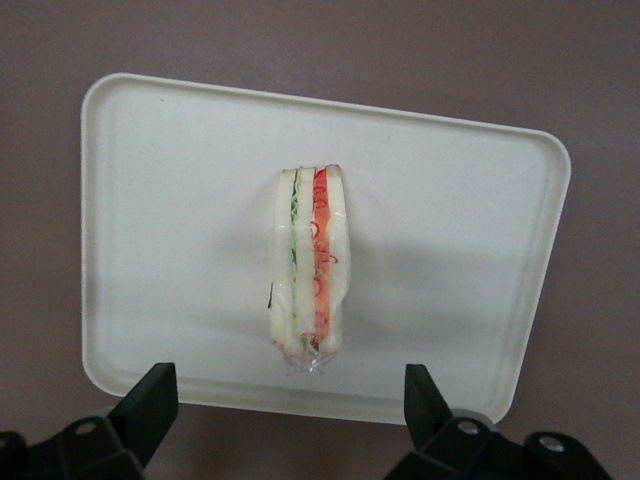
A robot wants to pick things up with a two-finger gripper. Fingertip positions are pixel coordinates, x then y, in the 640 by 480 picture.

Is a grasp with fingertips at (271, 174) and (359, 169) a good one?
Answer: No

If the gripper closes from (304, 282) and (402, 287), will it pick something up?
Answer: No

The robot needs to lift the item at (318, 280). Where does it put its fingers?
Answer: [[255, 260], [365, 261]]

